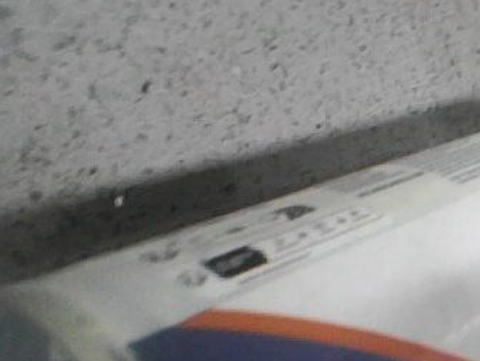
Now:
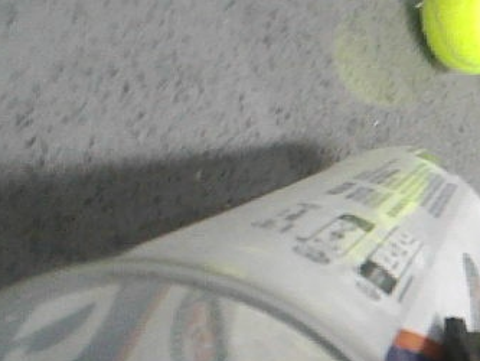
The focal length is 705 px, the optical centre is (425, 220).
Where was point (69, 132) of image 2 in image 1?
[304, 60]
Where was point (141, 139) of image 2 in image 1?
[362, 71]
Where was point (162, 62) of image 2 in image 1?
out of view
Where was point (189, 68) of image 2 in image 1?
[404, 4]
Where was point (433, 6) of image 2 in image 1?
out of view
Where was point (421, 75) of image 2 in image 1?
out of view
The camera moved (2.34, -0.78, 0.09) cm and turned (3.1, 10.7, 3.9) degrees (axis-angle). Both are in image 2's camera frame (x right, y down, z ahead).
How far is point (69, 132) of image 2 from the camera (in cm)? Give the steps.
In image 1: (304, 60)
Lens distortion: small
Corrected for the turn = (304, 60) rotated by (-3.1, -10.7, -3.9) degrees = (154, 106)
Shift in x = 154 - 69 = 85 px
Pixels from centre = 154 - 425 = -271 px
Depth = (focal length · move right - pixels from centre · move ahead) / shift = (705 · 2.34 - (-271) · 0.09) / 85 = (1649.7 - (-24.39)) / 85 = 1674.09 / 85 = 19.7 cm
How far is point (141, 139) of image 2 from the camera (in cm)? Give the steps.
In image 1: (362, 71)
Lens distortion: small
Corrected for the turn = (362, 71) rotated by (-3.1, -10.7, -3.9) degrees = (218, 115)
Shift in x = 218 - 141 = 77 px
Pixels from centre = 218 - 425 = -207 px
Depth = (focal length · move right - pixels from centre · move ahead) / shift = (705 · 2.34 - (-207) · 0.09) / 77 = (1649.7 - (-18.63)) / 77 = 1668.33 / 77 = 21.7 cm
